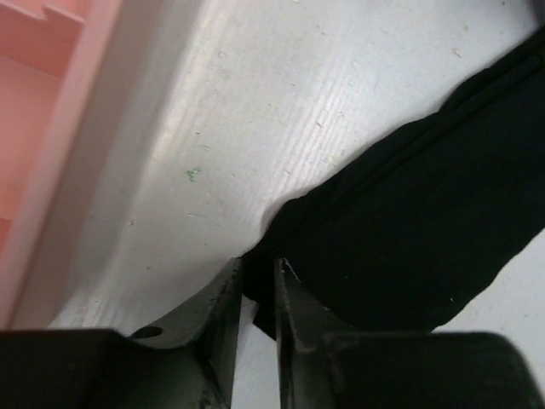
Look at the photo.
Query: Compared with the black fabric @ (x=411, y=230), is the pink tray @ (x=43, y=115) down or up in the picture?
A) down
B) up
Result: B
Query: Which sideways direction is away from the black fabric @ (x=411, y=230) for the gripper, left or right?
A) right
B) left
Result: B
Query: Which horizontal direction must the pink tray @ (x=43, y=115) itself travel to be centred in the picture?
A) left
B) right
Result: B
